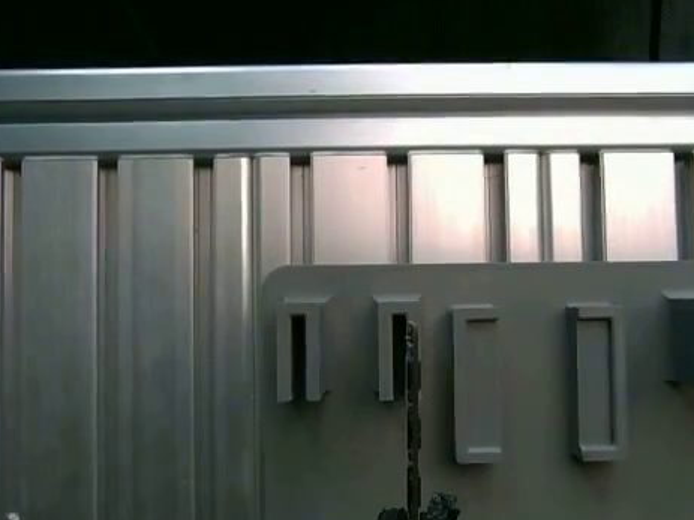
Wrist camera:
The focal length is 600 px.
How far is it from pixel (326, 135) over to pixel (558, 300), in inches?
4.5in
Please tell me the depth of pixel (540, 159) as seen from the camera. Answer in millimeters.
243mm
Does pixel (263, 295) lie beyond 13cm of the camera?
yes
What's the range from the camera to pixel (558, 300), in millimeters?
231mm
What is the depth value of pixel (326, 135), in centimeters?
24.4cm
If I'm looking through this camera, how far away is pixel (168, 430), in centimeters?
23.7cm
